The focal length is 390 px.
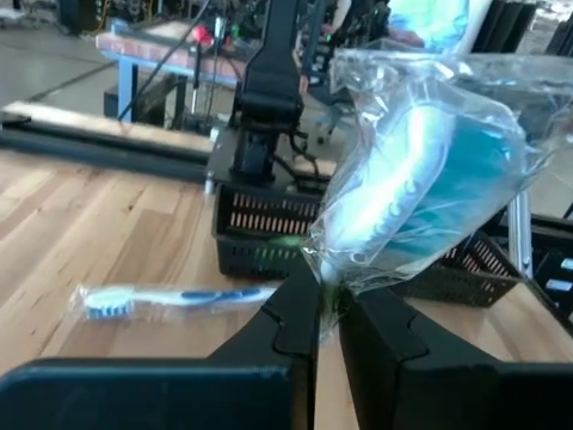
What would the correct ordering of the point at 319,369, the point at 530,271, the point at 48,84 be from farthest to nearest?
the point at 48,84
the point at 530,271
the point at 319,369

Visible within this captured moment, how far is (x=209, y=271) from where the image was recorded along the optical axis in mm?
377

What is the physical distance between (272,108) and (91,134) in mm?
275

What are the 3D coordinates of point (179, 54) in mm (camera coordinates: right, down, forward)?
(-388, -584, 1412)

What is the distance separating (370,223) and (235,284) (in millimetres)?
303

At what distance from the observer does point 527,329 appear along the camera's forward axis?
0.40 meters

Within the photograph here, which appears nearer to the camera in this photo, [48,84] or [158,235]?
[158,235]

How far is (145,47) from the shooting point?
1.40 meters

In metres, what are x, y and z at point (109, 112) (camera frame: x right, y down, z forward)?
(-0.840, -0.484, 1.841)

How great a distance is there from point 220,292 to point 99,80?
375.4 centimetres

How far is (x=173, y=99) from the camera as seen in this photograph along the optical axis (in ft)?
7.77

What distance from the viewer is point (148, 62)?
1.42 m

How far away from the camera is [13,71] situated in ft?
10.52

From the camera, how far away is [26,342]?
26.9cm

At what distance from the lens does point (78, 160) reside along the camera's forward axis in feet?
1.68

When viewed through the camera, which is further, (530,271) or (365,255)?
(530,271)

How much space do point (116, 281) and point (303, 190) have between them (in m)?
0.27
